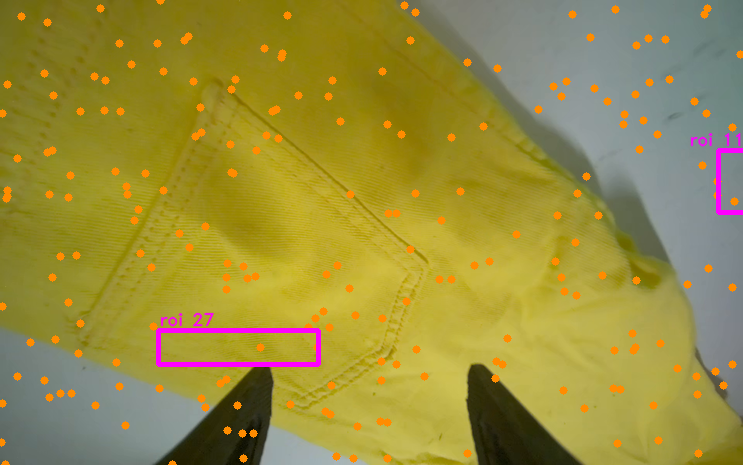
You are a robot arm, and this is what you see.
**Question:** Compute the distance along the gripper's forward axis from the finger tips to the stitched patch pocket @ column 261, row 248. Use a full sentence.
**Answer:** Moving straight along its axis, the tool tip reaches the level of the stitched patch pocket @ column 261, row 248 after 1.6 inches.

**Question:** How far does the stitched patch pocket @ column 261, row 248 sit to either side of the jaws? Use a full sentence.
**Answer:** Laterally, the stitched patch pocket @ column 261, row 248 lies away from the gripper tips by 1.9 inches to the left.

